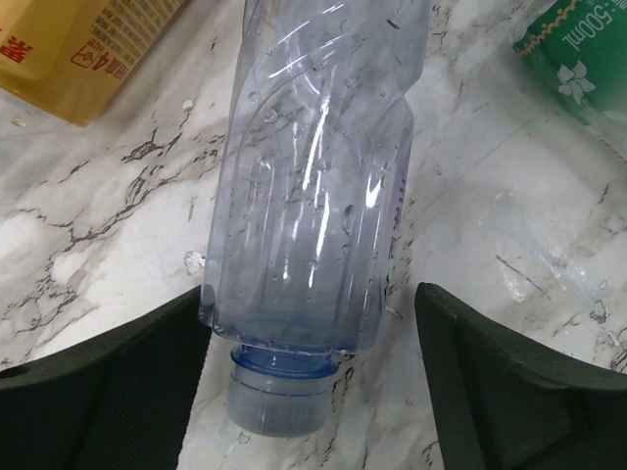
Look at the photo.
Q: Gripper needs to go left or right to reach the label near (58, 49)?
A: left
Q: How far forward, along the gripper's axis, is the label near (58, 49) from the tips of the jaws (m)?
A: 0.03
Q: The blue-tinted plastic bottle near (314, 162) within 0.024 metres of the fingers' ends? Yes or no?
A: No
